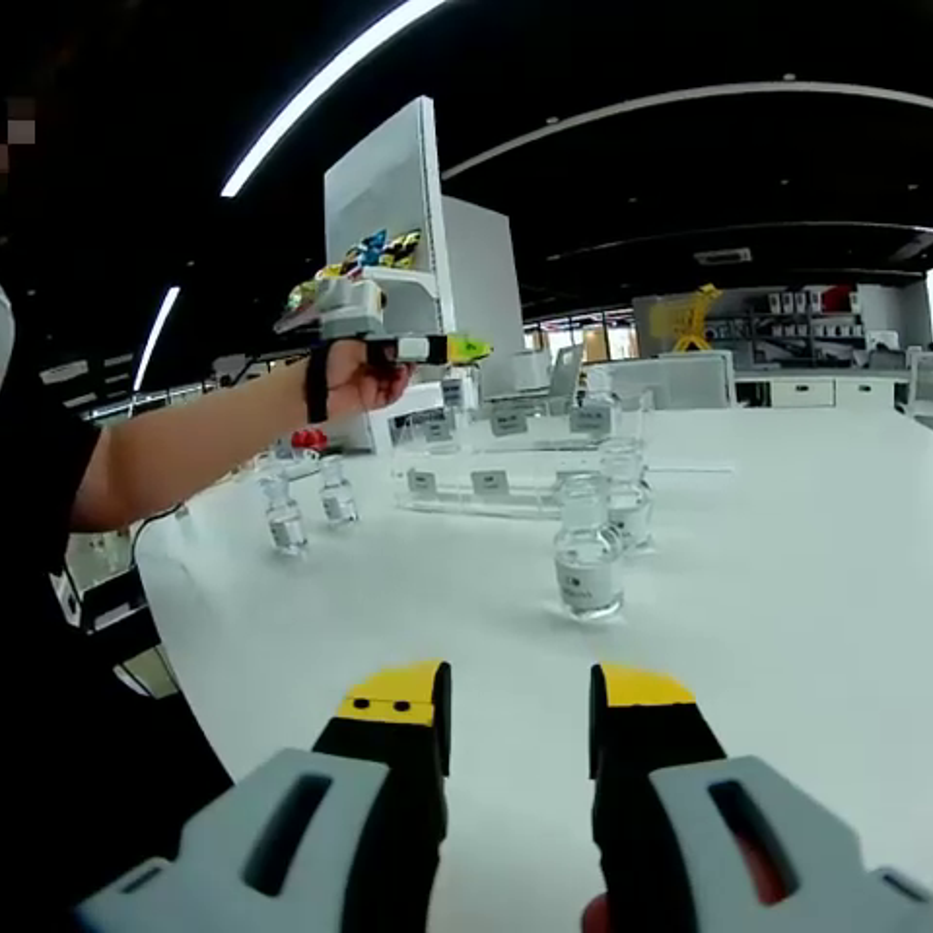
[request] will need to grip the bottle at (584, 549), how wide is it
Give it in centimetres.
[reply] Around 4 centimetres.
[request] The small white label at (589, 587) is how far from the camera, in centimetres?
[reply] Around 24 centimetres.
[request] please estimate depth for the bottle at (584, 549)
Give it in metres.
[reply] Around 0.24 metres.
